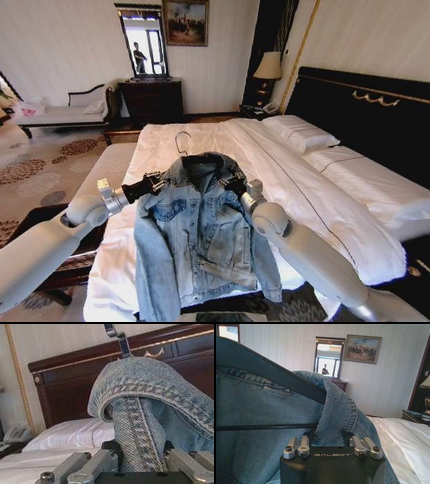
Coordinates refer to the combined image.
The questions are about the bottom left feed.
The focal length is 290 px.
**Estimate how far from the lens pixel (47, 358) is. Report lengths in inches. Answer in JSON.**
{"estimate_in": 90.0}

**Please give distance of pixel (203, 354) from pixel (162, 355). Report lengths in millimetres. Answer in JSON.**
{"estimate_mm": 272}

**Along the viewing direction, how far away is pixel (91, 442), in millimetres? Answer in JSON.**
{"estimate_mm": 1815}

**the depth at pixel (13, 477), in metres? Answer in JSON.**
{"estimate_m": 1.367}

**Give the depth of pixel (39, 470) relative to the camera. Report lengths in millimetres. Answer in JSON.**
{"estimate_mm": 1341}

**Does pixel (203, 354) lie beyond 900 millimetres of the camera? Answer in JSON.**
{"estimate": true}

